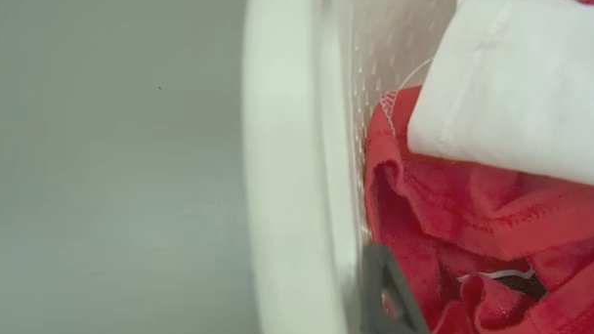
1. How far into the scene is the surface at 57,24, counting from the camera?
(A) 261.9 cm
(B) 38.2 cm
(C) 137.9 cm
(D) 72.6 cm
(B) 38.2 cm
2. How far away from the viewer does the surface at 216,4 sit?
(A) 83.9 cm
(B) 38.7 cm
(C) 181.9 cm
(B) 38.7 cm
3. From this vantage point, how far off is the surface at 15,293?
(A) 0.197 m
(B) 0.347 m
(B) 0.347 m
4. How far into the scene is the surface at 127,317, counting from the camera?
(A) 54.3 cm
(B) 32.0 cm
(B) 32.0 cm
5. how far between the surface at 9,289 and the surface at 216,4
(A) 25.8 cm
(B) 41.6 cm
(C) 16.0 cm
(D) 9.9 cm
(A) 25.8 cm
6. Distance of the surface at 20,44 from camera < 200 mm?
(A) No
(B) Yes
(A) No
